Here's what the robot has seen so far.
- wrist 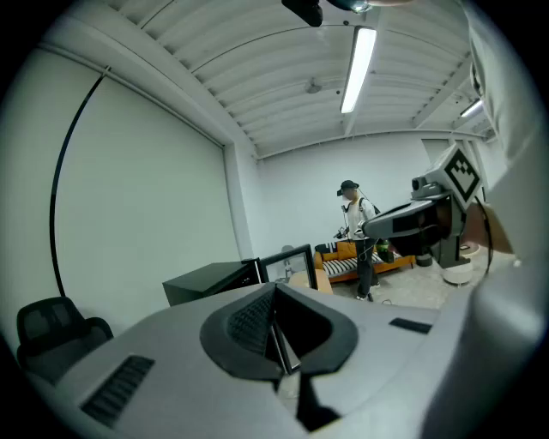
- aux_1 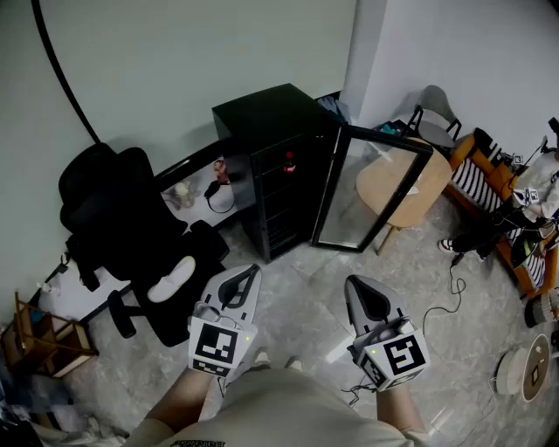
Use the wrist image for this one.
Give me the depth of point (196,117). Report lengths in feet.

3.8 feet

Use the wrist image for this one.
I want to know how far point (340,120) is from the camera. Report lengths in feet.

6.6 feet

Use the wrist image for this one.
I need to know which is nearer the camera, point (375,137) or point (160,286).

Point (160,286)

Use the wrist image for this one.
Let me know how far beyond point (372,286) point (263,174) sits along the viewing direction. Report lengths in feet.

3.8 feet

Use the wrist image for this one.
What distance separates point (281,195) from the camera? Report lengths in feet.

8.7 feet

